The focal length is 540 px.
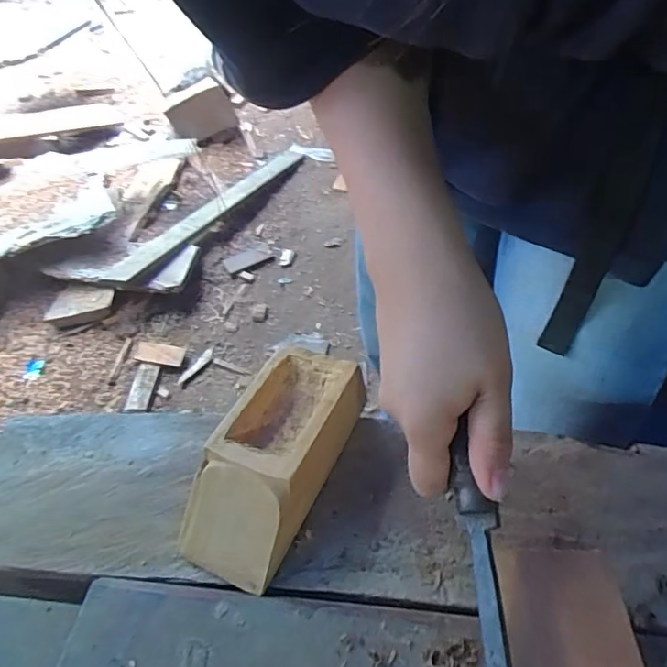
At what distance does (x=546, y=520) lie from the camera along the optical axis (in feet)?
1.127

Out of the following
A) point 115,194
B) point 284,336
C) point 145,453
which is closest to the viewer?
point 145,453

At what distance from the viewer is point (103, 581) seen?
335mm

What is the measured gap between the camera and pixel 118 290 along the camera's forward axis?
141.6 centimetres

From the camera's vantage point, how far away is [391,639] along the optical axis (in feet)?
0.988

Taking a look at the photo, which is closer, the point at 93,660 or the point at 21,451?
the point at 93,660

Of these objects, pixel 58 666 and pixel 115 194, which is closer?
pixel 58 666

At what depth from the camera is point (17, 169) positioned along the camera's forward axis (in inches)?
68.24

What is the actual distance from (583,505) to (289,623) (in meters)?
0.190

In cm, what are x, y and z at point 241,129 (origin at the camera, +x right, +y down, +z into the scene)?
(-36.1, -80.1, 205.7)

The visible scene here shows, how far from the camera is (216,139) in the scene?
2.014 metres

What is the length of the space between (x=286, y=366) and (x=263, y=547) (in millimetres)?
118

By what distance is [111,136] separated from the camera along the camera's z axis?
2.241 meters

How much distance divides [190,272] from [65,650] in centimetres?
119.2

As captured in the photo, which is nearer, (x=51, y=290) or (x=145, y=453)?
(x=145, y=453)

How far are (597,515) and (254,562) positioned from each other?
8.22 inches

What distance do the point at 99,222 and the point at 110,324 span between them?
0.925 feet

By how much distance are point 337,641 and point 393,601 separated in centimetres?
3.7

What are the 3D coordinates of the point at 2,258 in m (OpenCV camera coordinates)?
(-0.854, -0.197, 1.398)

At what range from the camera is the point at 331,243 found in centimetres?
158.1

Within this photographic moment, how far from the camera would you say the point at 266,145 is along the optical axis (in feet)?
6.579

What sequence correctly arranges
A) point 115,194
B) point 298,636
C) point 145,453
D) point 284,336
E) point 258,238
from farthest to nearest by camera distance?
point 115,194 > point 258,238 > point 284,336 > point 145,453 > point 298,636

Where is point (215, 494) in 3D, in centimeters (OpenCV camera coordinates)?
(-7.0, 9.4, 33.5)
